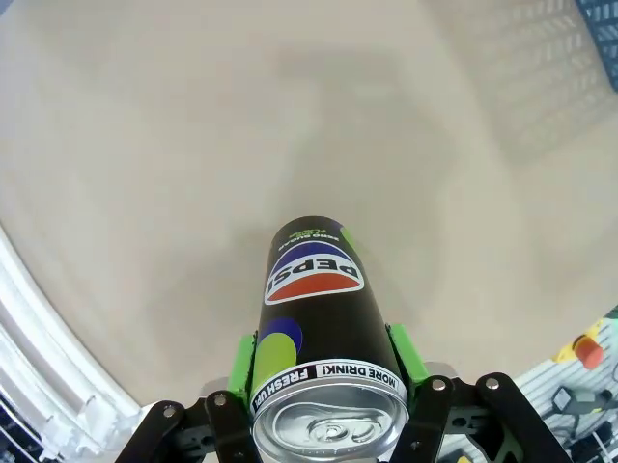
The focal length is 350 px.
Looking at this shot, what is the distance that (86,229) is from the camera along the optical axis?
252mm

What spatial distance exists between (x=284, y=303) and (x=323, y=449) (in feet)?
0.177

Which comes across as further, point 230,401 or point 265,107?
point 265,107

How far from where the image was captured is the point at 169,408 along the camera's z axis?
3.60 inches

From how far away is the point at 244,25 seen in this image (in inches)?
8.03

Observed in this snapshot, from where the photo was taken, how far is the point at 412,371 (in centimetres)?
10.2

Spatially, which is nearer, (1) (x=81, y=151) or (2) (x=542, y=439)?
(2) (x=542, y=439)

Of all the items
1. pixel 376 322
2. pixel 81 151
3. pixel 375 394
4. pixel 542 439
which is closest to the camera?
pixel 542 439

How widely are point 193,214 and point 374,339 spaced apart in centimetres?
18.1

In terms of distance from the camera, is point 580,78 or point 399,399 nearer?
point 399,399

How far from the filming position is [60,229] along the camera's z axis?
9.92 inches

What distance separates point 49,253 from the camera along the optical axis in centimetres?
26.0

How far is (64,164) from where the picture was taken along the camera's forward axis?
0.234m

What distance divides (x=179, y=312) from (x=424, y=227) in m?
0.207

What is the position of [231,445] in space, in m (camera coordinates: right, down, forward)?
(-0.020, 0.053, 0.076)

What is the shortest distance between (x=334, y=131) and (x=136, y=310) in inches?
8.64

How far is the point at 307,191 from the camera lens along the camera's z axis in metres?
0.241

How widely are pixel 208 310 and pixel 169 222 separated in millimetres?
78

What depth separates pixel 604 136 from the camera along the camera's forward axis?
0.714 feet

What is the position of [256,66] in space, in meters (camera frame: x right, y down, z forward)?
(-0.035, -0.114, 0.214)

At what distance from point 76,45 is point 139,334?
25.4 centimetres

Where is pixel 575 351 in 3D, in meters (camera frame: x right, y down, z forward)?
(0.379, 0.163, 0.375)

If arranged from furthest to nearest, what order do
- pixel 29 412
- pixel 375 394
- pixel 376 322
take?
1. pixel 29 412
2. pixel 376 322
3. pixel 375 394
